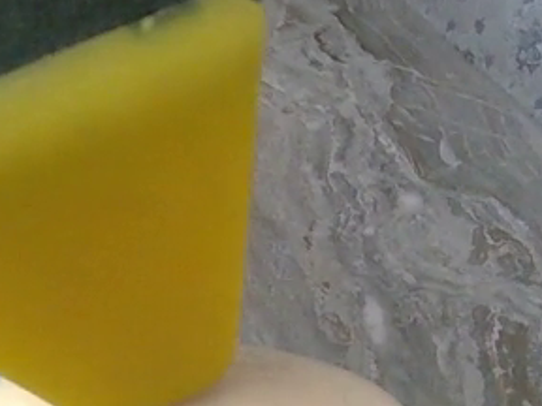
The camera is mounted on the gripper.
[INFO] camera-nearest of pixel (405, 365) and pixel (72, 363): pixel (72, 363)
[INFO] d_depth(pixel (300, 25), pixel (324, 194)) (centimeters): 14.4
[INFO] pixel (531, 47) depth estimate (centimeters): 64.6
